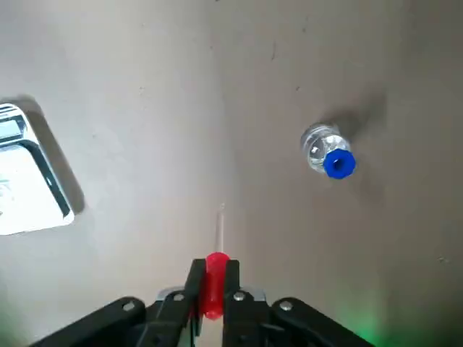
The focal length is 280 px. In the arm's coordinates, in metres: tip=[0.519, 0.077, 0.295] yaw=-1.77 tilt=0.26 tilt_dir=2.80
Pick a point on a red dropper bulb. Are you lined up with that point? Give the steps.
Red dropper bulb: pixel (215, 260)
Going straight down, the gripper lands at: (217, 272)
Gap right in the picture ≈ 0.001 m
Gap up in the picture ≈ 0.011 m
Picture right, in the arm's axes = (cos(yaw), sin(yaw)) = (cos(-1.77), sin(-1.77)) = (-0.198, -0.980)
Picture up, in the arm's axes = (-sin(yaw), cos(yaw)) = (0.980, -0.198)
Move = gap right × picture right + gap up × picture up = 0.001 × (-0.198, -0.980) + 0.011 × (0.980, -0.198) = (0.011, -0.003) m
New position = tip + move = (0.519, 0.077) + (0.011, -0.003) = (0.530, 0.074) m
Distance to move = √(0.011² + (-0.003)²) = 0.011 m
Lined up (within 0.02 m)? 0.011 < 0.02, so yes
